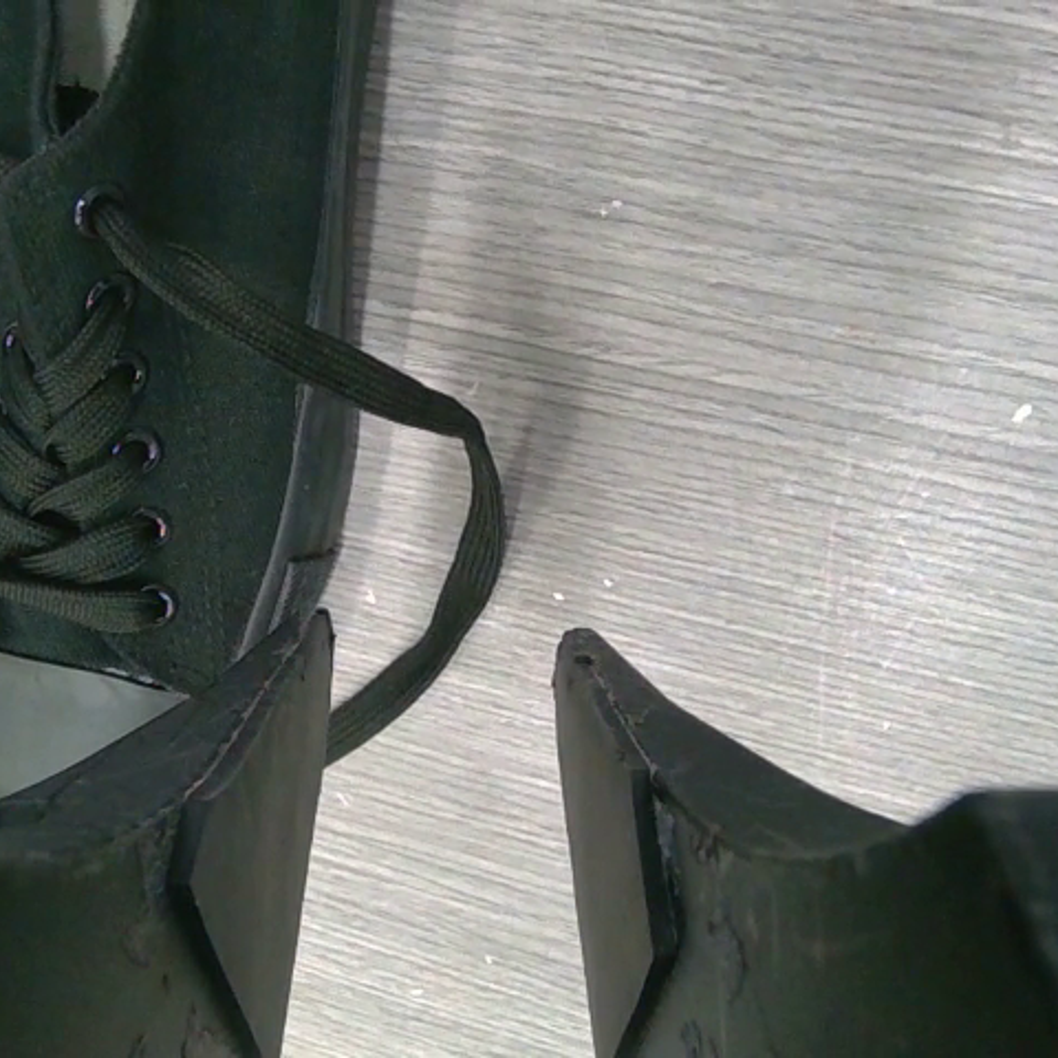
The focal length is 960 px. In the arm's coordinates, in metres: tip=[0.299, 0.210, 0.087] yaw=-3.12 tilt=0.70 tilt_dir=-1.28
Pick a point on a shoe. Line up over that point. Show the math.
Shoe: at (157, 384)
Where the gripper would land: (512, 540)
Error right in the picture: about -0.063 m
Error up in the picture: about 0.036 m
Picture right, in the arm's axes = (cos(yaw), sin(yaw)) = (cos(-3.12), sin(-3.12)) = (-1.000, -0.022)
Picture up, in the arm's axes = (-sin(yaw), cos(yaw)) = (0.022, -1.000)
Move = error right * picture right + error up * picture up = -0.063 * (-1.000, -0.022) + 0.036 * (0.022, -1.000) = (0.064, -0.035) m
Target = tip + move = (0.299, 0.210) + (0.064, -0.035) = (0.363, 0.175) m
Length of the move = sqrt(0.064^2 + (-0.035)^2) = 0.073 m
Already lined up (within 0.02 m)? 0.073 >= 0.02, so no
